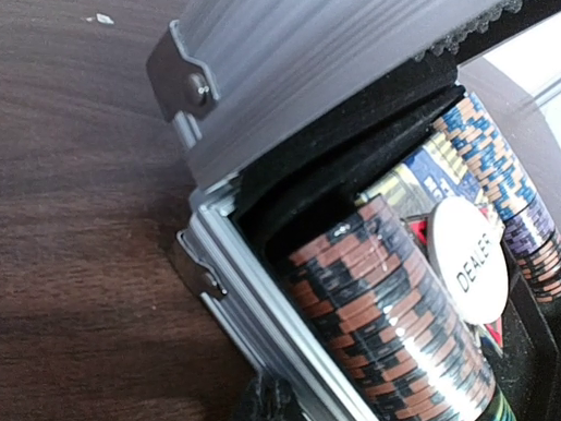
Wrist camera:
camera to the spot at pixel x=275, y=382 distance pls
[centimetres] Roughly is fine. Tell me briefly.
Its depth is about 9 centimetres.
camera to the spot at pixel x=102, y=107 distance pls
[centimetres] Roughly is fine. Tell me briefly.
Its depth is about 11 centimetres.
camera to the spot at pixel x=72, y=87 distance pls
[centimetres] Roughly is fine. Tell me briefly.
Its depth is about 11 centimetres.
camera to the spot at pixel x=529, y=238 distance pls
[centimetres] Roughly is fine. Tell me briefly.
Its depth is about 18 centimetres.
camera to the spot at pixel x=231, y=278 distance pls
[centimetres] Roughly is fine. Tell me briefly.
Its depth is about 8 centimetres.
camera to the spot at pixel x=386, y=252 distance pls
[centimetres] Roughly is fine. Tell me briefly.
Its depth is about 9 centimetres.
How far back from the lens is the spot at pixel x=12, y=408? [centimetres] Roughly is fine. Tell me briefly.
About 6 centimetres.
